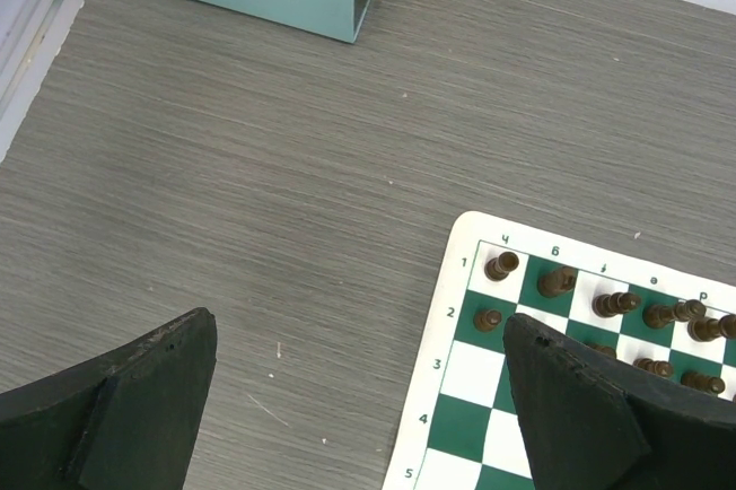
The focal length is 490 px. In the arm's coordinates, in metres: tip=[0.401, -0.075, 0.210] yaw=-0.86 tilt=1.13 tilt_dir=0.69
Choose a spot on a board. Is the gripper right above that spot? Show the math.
Board: pixel (457, 484)
Going straight down, the gripper lands at: (350, 360)
Error right in the picture ≈ 0.070 m
Error up in the picture ≈ -0.080 m
Picture right, in the arm's axes = (cos(yaw), sin(yaw)) = (cos(-0.86), sin(-0.86)) = (0.652, -0.758)
Picture up, in the arm's axes = (-sin(yaw), cos(yaw)) = (0.758, 0.652)
Move = error right × picture right + error up × picture up = 0.070 × (0.652, -0.758) + (-0.080) × (0.758, 0.652) = (-0.015, -0.105) m
New position = tip + move = (0.401, -0.075) + (-0.015, -0.105) = (0.386, -0.180) m
Length of the move = √((-0.015)² + (-0.105)²) = 0.106 m
Lined up (within 0.02 m)? 0.106 ≥ 0.02, so no
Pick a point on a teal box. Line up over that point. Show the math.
Teal box: pixel (325, 11)
Going straight down, the gripper lands at: (350, 360)
Error right in the picture ≈ -0.020 m
Error up in the picture ≈ 0.243 m
Picture right, in the arm's axes = (cos(yaw), sin(yaw)) = (cos(-0.86), sin(-0.86)) = (0.652, -0.758)
Picture up, in the arm's axes = (-sin(yaw), cos(yaw)) = (0.758, 0.652)
Move = error right × picture right + error up × picture up = -0.020 × (0.652, -0.758) + 0.243 × (0.758, 0.652) = (0.171, 0.174) m
New position = tip + move = (0.401, -0.075) + (0.171, 0.174) = (0.572, 0.099) m
Length of the move = √(0.171² + 0.174²) = 0.244 m
Lined up to begin with (within 0.02 m)? 0.244 ≥ 0.02, so no
